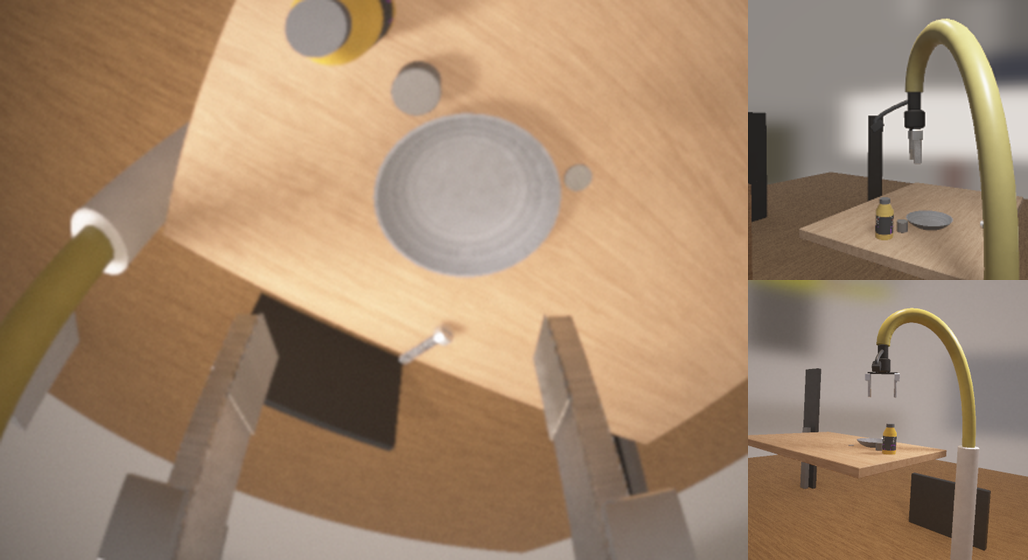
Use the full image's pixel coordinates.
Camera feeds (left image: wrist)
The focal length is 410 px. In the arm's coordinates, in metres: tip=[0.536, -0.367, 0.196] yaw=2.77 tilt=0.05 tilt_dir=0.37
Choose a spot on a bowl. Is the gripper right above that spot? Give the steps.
Bowl: at (467, 195)
Spot straight below the gripper: (425, 135)
Offset right in the picture ≈ 0.033 m
Offset up in the picture ≈ -0.057 m
Picture right, in the arm's axes = (cos(yaw), sin(yaw)) = (cos(2.77), sin(2.77)) = (-0.932, 0.363)
Picture up, in the arm's axes = (-sin(yaw), cos(yaw)) = (-0.363, -0.932)
Move = offset right × picture right + offset up × picture up = 0.033 × (-0.932, 0.363) + (-0.057) × (-0.363, -0.932) = (-0.010, 0.065) m
New position = tip + move = (0.536, -0.367) + (-0.010, 0.065) = (0.526, -0.302) m
Length of the move = √((-0.010)² + 0.065²) = 0.066 m
Lined up (within 0.02 m)? 0.066 ≥ 0.02, so no
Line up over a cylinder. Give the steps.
Cylinder: at (416, 88)
Spot straight below the gripper: (425, 135)
Offset right in the picture ≈ -0.004 m
Offset up in the picture ≈ 0.039 m
Picture right, in the arm's axes = (cos(yaw), sin(yaw)) = (cos(2.77), sin(2.77)) = (-0.932, 0.363)
Picture up, in the arm's axes = (-sin(yaw), cos(yaw)) = (-0.363, -0.932)
Move = offset right × picture right + offset up × picture up = -0.004 × (-0.932, 0.363) + 0.039 × (-0.363, -0.932) = (-0.010, -0.038) m
New position = tip + move = (0.536, -0.367) + (-0.010, -0.038) = (0.526, -0.405) m
Length of the move = √((-0.010)² + (-0.038)²) = 0.039 m
Lined up to begin with (within 0.02 m)? 0.039 ≥ 0.02, so no
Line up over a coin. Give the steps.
Coin: at (578, 178)
Spot straight below the gripper: (425, 135)
Offset right in the picture ≈ 0.125 m
Offset up in the picture ≈ -0.037 m
Picture right, in the arm's axes = (cos(yaw), sin(yaw)) = (cos(2.77), sin(2.77)) = (-0.932, 0.363)
Picture up, in the arm's axes = (-sin(yaw), cos(yaw)) = (-0.363, -0.932)
Move = offset right × picture right + offset up × picture up = 0.125 × (-0.932, 0.363) + (-0.037) × (-0.363, -0.932) = (-0.103, 0.080) m
New position = tip + move = (0.536, -0.367) + (-0.103, 0.080) = (0.433, -0.287) m
Length of the move = √((-0.103)² + 0.080²) = 0.130 m
Lined up to begin with (within 0.02 m)? 0.130 ≥ 0.02, so no
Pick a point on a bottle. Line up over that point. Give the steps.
Bottle: at (334, 22)
Spot straight below the gripper: (425, 135)
Offset right in the picture ≈ -0.037 m
Offset up in the picture ≈ 0.092 m
Picture right, in the arm's axes = (cos(yaw), sin(yaw)) = (cos(2.77), sin(2.77)) = (-0.932, 0.363)
Picture up, in the arm's axes = (-sin(yaw), cos(yaw)) = (-0.363, -0.932)
Move = offset right × picture right + offset up × picture up = -0.037 × (-0.932, 0.363) + 0.092 × (-0.363, -0.932) = (0.001, -0.099) m
New position = tip + move = (0.536, -0.367) + (0.001, -0.099) = (0.537, -0.466) m
Length of the move = √(0.001² + (-0.099)²) = 0.099 m
Lined up to begin with (within 0.02 m)? 0.099 ≥ 0.02, so no
